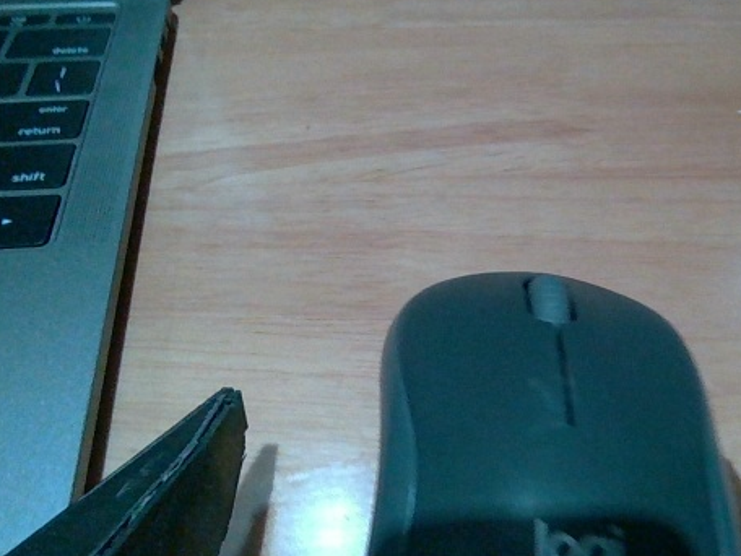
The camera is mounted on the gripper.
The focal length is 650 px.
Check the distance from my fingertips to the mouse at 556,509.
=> Close to 22 mm.
